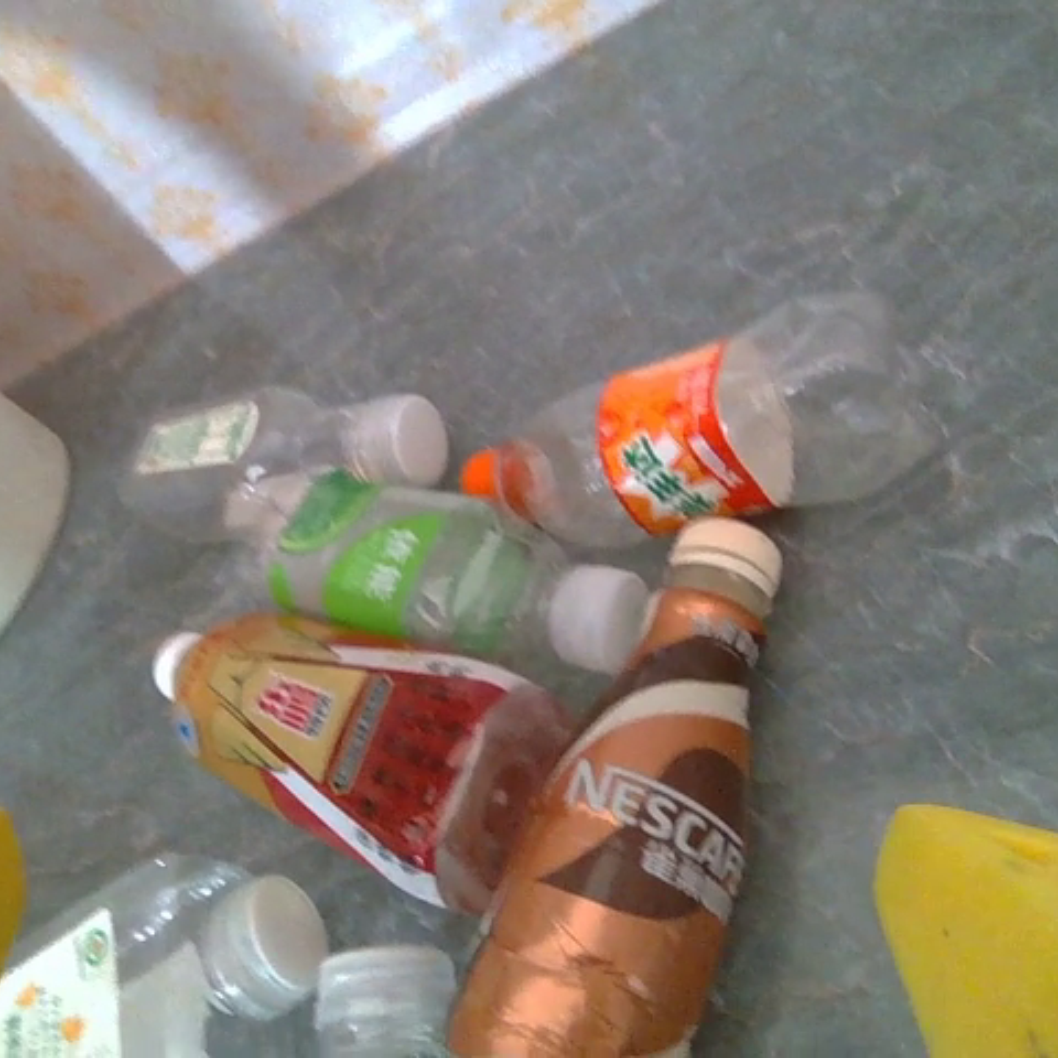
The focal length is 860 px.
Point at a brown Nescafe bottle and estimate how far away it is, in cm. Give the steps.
Location: (605, 924)
Endpoints: (554, 774), (744, 837)
Apparent size = sqrt((744 - 554)**2 + (837 - 774)**2) = 200 px
Actual size ~ 4.9 cm
Depth = focal length * actual size / apparent size = 860 * 4.9 / 200 = 21.1 cm
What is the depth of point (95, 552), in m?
0.518
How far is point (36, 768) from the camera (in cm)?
44.5
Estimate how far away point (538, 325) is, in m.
0.397
